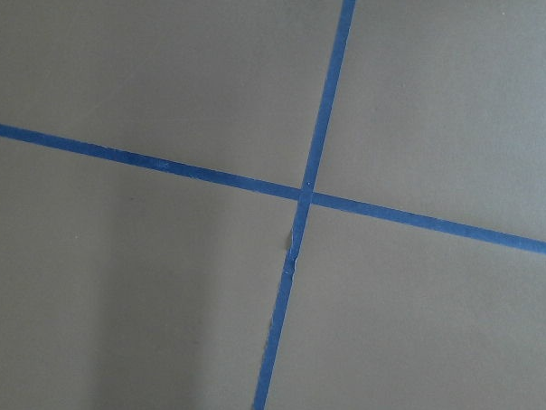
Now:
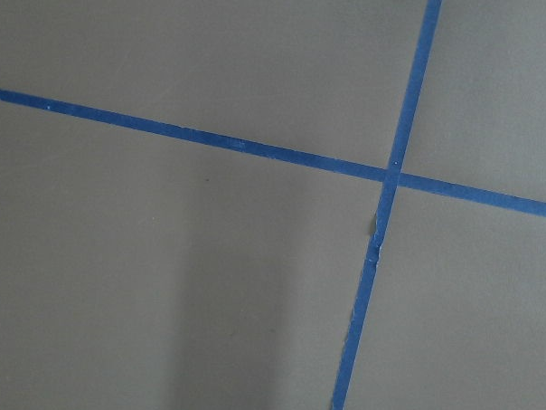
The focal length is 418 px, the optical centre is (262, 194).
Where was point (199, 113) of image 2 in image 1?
[123, 134]
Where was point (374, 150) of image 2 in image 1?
[289, 171]
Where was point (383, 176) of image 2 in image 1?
[298, 195]
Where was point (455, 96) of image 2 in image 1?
[359, 124]
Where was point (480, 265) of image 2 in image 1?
[382, 274]
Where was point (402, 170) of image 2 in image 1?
[315, 190]
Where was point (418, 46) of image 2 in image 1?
[327, 78]
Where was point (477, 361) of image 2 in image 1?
[381, 360]
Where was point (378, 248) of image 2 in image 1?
[294, 261]
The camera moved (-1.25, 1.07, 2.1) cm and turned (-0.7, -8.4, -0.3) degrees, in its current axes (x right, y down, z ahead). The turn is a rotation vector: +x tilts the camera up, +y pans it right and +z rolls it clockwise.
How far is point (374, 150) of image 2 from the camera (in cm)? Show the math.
In image 1: (289, 171)
Lens distortion: small
With the camera's turn undone = (289, 171) rotated by (0.7, 8.4, 0.3) degrees = (352, 166)
Parallax in x = 352 - 374 = -22 px
Pixels from centre = 352 - 262 = 90 px
Depth = (focal length * move right - pixels from centre * move ahead) / parallax = (418 * (-1.25) - 90 * 2.1) / (-22) = (-522.5 - 189) / (-22) = -711.5 / (-22) = 32.3 cm
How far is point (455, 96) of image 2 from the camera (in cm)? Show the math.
In image 1: (359, 124)
Lens distortion: small
With the camera's turn undone = (359, 124) rotated by (0.7, 8.4, 0.3) degrees = (427, 116)
Parallax in x = 427 - 455 = -28 px
Pixels from centre = 427 - 262 = 165 px
Depth = (focal length * move right - pixels from centre * move ahead) / parallax = (418 * (-1.25) - 165 * 2.1) / (-28) = (-522.5 - 346.5) / (-28) = -869 / (-28) = 31.0 cm
